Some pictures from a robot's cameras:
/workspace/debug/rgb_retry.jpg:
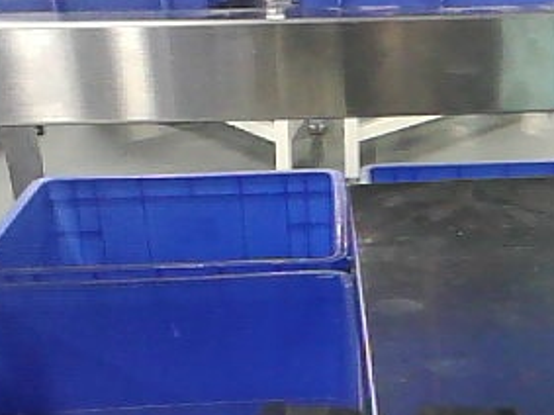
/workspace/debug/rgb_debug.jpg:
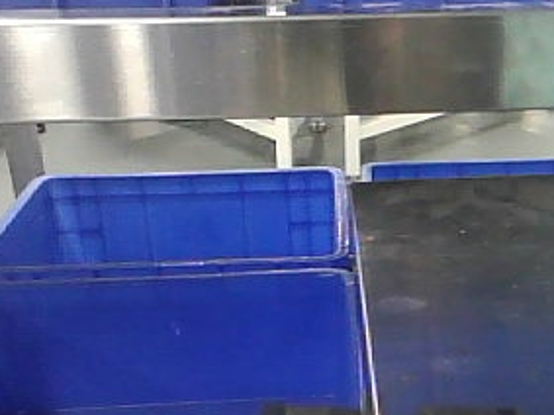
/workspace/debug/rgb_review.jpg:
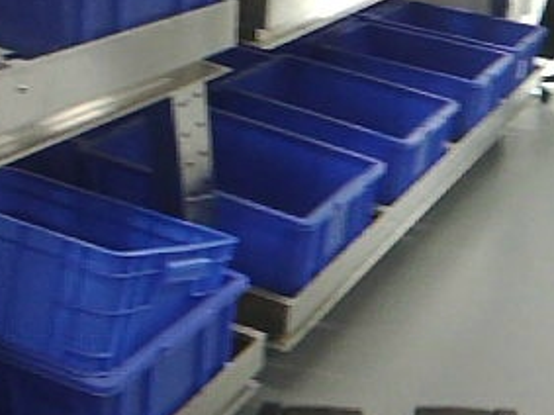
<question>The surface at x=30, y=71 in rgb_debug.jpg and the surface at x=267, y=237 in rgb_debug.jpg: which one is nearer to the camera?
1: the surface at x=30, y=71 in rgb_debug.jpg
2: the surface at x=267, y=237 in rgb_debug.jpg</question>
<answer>1</answer>
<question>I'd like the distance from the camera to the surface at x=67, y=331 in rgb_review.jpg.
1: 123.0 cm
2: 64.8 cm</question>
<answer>1</answer>
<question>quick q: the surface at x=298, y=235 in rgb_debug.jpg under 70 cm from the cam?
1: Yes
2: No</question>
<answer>2</answer>
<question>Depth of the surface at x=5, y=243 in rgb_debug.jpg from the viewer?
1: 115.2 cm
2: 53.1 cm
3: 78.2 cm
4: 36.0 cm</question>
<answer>1</answer>
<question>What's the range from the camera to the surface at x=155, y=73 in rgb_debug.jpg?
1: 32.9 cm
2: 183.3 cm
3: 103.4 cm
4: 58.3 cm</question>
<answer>4</answer>
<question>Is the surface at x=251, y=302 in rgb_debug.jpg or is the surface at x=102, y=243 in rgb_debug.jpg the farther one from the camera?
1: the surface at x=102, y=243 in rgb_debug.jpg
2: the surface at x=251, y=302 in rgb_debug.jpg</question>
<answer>1</answer>
